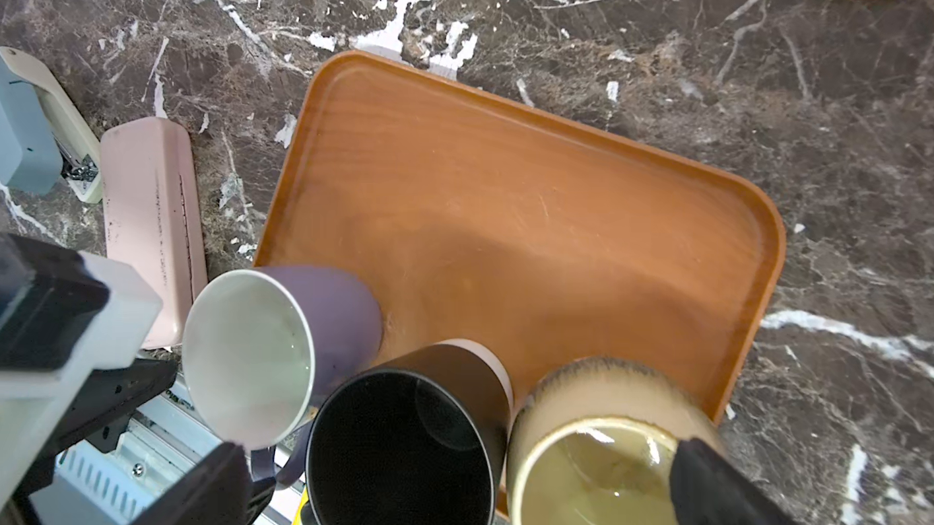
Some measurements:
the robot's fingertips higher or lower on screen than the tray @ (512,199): lower
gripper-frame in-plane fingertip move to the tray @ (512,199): right by 0.038 m, down by 0.032 m
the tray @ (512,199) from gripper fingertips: 0.199 m
